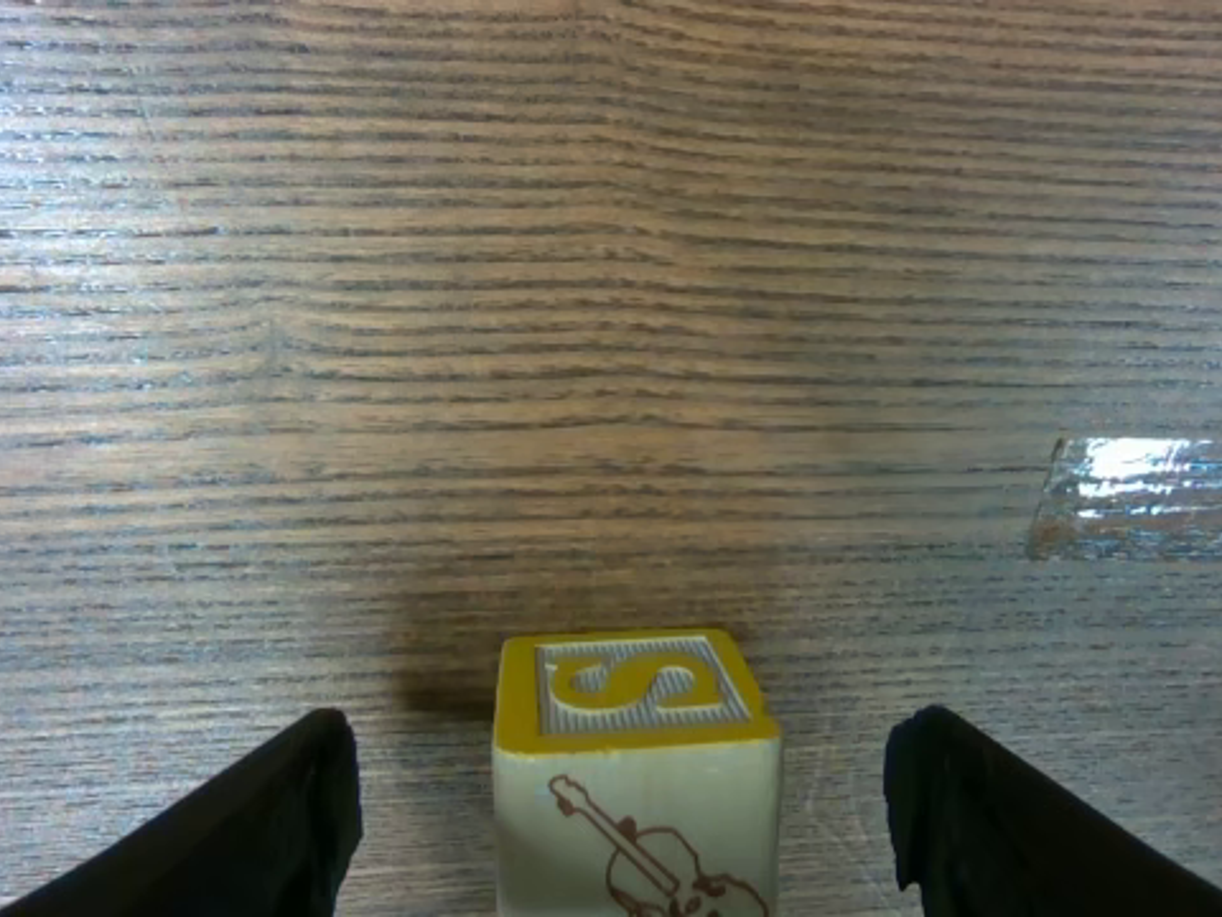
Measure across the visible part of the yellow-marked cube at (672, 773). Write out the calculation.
True size ~ 2.9 cm
Edges: (495, 773), (780, 773)
Apparent size = 780 - 495 = 285 px
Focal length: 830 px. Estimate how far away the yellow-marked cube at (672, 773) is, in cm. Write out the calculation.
Distance from the camera = focal length * true size / apparent size = 830 * 2.9 / 285 = 8.4 cm
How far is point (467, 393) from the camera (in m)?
0.103
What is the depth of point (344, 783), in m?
0.093
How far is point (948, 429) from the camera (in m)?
0.111
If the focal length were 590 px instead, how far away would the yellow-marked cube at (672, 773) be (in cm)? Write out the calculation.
Distance from the camera = focal length * true size / apparent size = 590 * 2.9 / 285 = 6.0 cm
